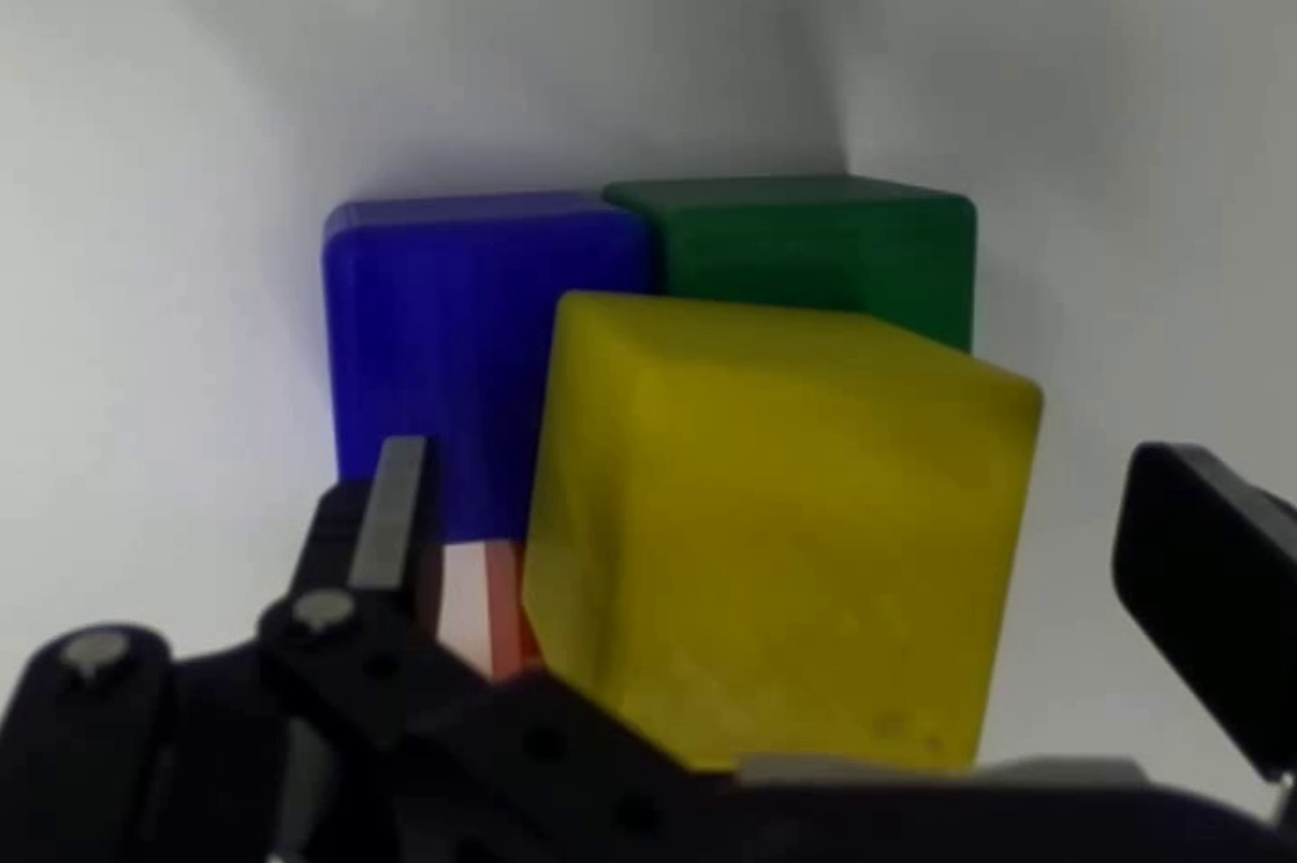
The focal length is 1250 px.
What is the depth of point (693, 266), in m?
0.19
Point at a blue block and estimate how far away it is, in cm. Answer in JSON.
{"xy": [450, 268], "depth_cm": 18.0}
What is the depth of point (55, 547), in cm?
23.2
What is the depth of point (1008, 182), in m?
0.25
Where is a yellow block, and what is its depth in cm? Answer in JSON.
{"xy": [782, 468], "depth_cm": 14.0}
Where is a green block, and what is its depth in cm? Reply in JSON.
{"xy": [807, 241], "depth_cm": 19.0}
